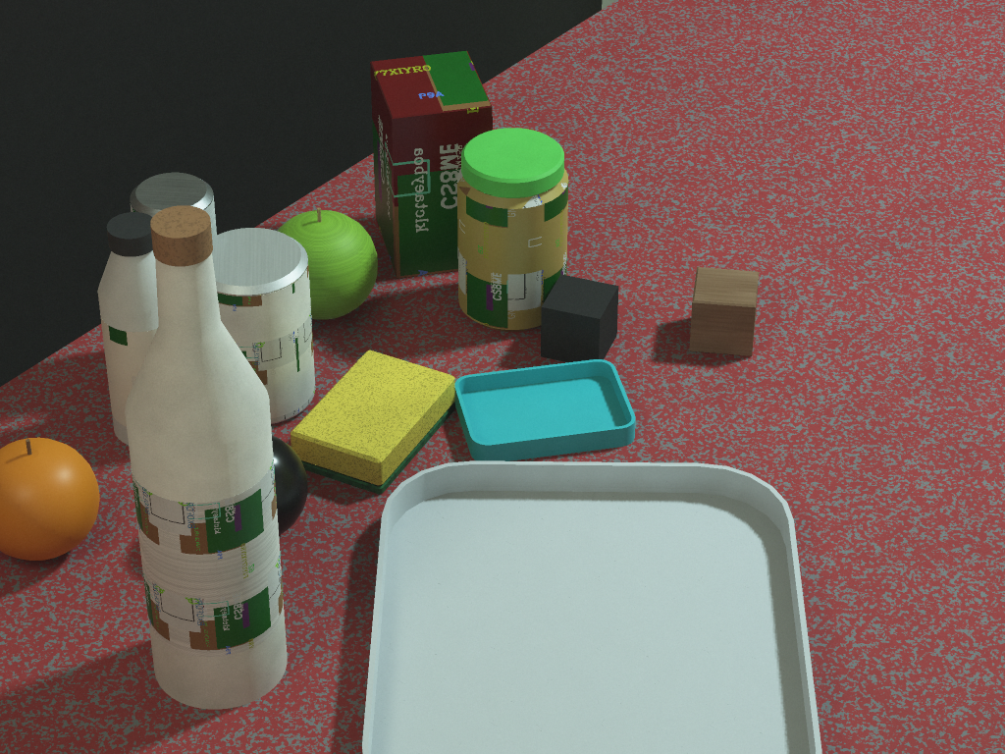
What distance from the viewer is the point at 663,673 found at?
141.1 centimetres

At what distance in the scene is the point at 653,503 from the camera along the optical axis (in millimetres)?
1534

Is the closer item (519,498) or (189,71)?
(519,498)

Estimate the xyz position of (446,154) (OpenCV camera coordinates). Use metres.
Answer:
(-0.038, -0.151, 1.684)

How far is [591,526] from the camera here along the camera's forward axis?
1.51 metres

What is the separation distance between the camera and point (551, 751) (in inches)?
53.62

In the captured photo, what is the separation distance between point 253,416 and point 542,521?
28.0 cm

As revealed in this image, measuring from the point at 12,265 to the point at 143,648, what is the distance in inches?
25.21

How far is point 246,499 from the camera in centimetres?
131.5

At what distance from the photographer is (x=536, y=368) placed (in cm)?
162.6

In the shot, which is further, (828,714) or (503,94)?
(503,94)

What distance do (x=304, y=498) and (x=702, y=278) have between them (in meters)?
0.34

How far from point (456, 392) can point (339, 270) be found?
0.12 m

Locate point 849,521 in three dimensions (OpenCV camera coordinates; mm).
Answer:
(213, 89, 1524)

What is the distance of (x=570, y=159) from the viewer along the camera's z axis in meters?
1.86

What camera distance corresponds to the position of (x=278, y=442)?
4.882 ft

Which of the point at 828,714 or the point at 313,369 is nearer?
the point at 828,714
